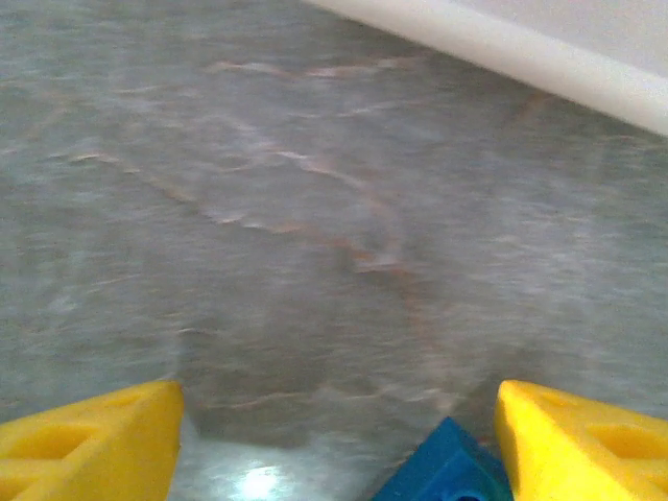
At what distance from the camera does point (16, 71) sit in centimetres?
12.2

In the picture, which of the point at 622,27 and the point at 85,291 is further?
the point at 85,291

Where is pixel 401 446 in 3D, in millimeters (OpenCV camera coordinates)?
(16, 52, 106)

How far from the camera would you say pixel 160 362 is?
0.374ft

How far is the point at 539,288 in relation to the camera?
10.3cm

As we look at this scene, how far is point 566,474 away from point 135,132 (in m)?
0.130

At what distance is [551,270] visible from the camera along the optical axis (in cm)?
10.3

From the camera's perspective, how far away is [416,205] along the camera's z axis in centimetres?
10.7

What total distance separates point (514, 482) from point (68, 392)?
0.120m

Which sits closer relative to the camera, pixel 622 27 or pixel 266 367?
pixel 622 27

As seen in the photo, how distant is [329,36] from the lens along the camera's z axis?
111 millimetres

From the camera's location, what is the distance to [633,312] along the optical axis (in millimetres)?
100

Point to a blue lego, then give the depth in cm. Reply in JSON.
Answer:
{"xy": [444, 472], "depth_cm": 8.9}

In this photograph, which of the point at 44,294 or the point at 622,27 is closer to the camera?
the point at 622,27

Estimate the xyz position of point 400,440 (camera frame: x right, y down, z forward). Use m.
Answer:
(0.016, 0.051, 0.106)

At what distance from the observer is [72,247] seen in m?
0.118

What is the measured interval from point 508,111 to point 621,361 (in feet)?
0.227

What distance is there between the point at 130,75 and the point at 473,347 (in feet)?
0.401
